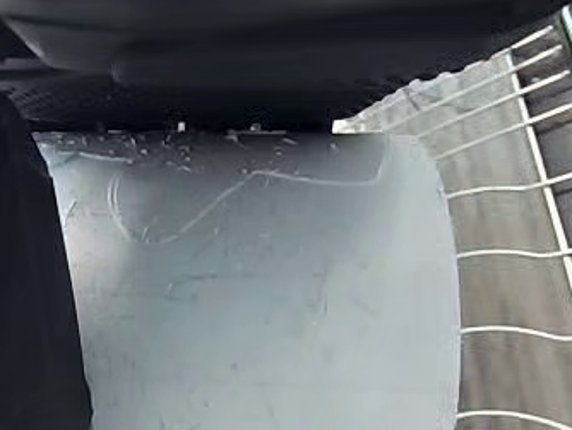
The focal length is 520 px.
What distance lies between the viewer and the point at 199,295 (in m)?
0.092

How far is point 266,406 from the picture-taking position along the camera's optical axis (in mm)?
95

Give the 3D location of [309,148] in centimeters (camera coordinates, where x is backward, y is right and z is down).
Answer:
(-10.4, 0.4, -1.3)

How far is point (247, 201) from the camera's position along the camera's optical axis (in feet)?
0.321

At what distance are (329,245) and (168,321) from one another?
0.033 metres

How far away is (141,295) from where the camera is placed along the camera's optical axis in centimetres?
9.1

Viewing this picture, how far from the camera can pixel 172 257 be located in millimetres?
93

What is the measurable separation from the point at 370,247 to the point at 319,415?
0.105 ft

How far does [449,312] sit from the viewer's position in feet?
0.335

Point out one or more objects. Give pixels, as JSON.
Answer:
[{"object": "cup", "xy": [259, 310]}]

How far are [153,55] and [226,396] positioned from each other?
0.062 metres

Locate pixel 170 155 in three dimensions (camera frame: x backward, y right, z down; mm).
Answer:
(-99, -23, -12)

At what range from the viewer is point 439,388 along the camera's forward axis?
0.331 ft

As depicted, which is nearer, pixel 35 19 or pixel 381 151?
pixel 35 19

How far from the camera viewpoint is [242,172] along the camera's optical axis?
3.91 inches

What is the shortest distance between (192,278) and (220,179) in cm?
2.0

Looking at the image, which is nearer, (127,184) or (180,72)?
(180,72)
